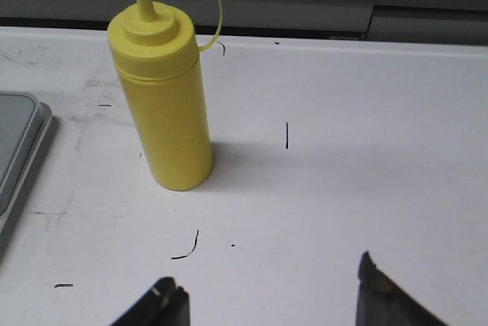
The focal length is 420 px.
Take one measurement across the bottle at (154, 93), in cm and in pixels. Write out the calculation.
Actual size: about 5.8 cm
Endpoints: (127, 99), (202, 83)
Apparent size = sqrt((202 - 127)^2 + (99 - 83)^2) = 77 px
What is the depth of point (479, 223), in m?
0.401
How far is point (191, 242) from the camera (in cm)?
38.5
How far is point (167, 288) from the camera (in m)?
0.102
